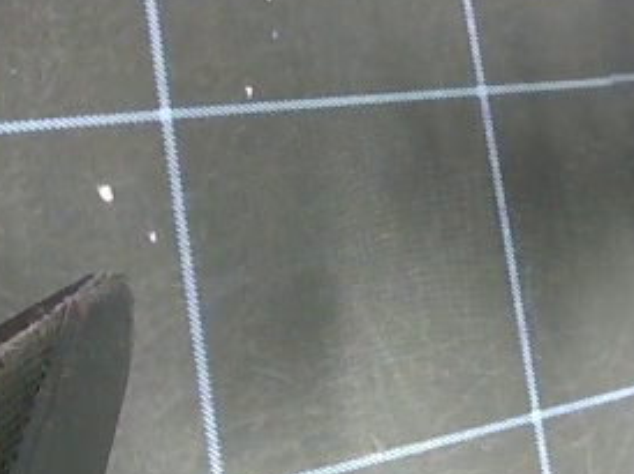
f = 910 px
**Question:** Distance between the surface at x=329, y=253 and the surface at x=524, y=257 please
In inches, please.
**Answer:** 2.7

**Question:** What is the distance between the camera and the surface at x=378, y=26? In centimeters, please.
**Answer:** 28.5

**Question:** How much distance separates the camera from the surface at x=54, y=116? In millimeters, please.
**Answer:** 251

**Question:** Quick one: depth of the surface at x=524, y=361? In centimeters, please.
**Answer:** 29.1

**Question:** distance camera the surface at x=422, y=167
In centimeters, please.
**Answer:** 28.6

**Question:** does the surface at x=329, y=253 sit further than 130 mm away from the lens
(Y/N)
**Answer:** Y.

